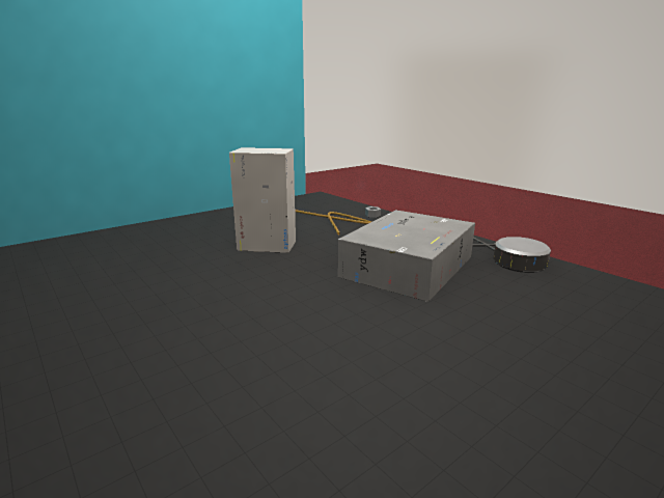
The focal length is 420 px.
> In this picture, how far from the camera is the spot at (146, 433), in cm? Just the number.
36
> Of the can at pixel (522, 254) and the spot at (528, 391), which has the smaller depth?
spot at (528, 391)
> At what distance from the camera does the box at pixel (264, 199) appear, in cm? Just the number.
73
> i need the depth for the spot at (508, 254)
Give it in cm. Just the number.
68
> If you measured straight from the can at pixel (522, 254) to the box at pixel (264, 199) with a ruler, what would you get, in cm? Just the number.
43
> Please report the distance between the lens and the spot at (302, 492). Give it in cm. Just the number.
31
